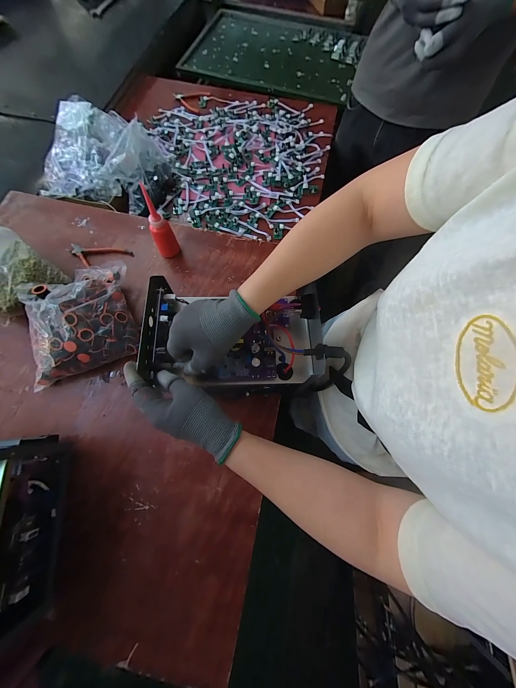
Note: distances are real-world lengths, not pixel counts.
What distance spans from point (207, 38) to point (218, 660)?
194.1 centimetres

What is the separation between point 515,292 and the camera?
0.155 m

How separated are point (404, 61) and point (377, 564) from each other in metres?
1.025

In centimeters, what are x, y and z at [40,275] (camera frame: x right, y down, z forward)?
(-44.7, -14.1, 50.0)

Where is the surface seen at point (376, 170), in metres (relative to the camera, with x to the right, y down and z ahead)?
(0.129, -0.188, 0.263)

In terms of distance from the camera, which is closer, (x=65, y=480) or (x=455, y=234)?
(x=455, y=234)

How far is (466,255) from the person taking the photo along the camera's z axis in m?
0.180

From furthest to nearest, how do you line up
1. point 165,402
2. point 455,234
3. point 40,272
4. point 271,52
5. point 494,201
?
point 271,52 > point 40,272 > point 165,402 > point 455,234 > point 494,201

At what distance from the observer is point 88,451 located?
1.444 feet

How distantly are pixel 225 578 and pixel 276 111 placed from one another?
1339 millimetres

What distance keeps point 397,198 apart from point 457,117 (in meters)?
0.729

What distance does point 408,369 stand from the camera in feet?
0.692

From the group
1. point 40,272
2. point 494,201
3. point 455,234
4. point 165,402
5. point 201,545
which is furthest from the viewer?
point 40,272

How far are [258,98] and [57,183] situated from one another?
78.9cm

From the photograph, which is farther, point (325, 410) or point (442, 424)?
point (325, 410)

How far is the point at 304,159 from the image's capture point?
0.811 metres

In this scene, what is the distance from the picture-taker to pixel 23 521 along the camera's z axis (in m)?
0.357

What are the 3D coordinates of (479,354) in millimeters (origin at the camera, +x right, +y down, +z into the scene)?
(156, 8, 171)

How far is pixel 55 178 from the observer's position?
673mm

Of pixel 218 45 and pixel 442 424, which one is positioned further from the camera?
pixel 218 45

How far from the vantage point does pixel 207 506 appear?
0.409 metres

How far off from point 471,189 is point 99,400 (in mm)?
594

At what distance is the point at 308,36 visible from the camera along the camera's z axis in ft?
3.615
